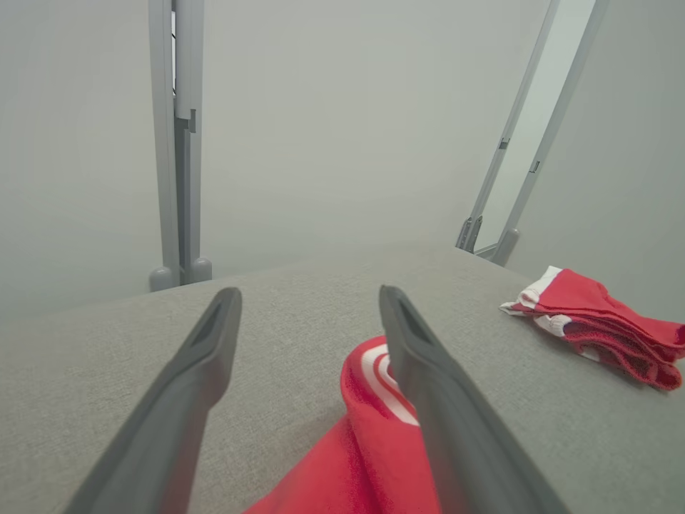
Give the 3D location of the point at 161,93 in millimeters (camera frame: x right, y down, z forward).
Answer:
(-259, -235, 488)

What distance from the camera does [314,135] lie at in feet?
2.279

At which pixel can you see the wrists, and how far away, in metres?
(608, 320), 0.331 metres

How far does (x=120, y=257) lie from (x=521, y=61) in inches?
45.14

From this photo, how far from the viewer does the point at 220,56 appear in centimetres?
52.0

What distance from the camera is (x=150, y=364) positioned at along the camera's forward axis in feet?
0.772

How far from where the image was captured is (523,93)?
1.114m

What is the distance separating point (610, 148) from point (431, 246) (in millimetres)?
742

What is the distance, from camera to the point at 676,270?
91.0 cm

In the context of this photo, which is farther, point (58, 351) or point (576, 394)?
point (576, 394)

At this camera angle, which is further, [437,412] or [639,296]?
[639,296]

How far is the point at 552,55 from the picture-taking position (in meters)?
1.059

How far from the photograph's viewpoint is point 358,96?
0.720 m

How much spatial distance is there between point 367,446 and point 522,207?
1171mm

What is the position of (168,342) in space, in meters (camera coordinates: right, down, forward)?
(-0.135, 0.066, 0.260)

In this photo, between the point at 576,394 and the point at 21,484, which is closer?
the point at 21,484

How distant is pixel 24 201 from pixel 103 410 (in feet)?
1.288

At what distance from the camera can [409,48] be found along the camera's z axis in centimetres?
75.6
